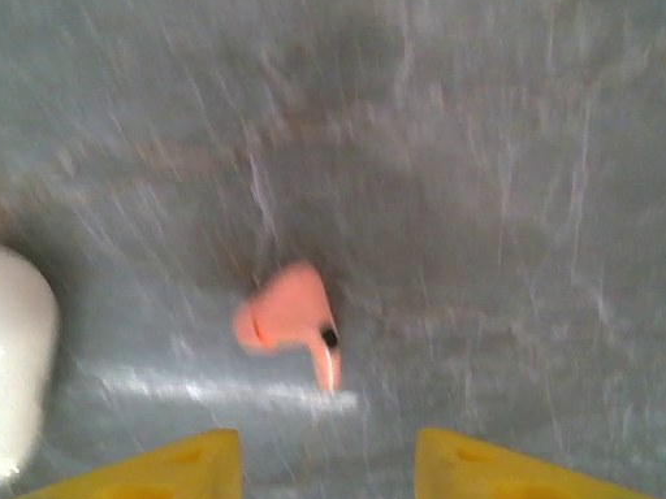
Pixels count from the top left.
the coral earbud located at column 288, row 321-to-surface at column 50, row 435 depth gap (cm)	2.1
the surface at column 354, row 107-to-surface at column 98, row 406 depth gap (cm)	2.1
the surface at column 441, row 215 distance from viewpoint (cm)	11.3
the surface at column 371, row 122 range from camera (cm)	10.6
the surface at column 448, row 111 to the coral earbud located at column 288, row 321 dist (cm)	5.5
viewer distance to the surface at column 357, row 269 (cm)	11.6
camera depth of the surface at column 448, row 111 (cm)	10.5
